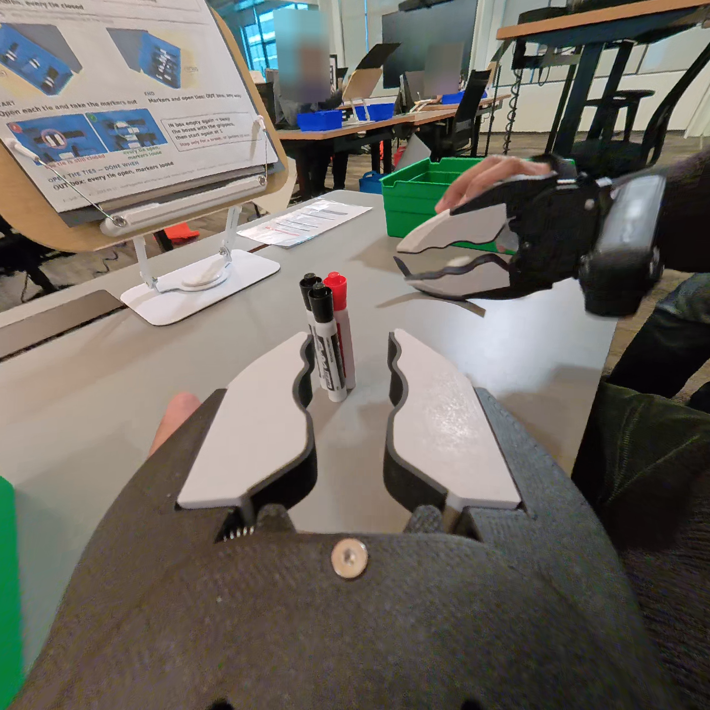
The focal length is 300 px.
distance camera to the grey table at (115,384) (cm) = 33.1
lens-to-laminated sheet at (303,223) distance (cm) = 69.9
the instruction sheet at (134,96) depth (from camera) (cm) = 32.9
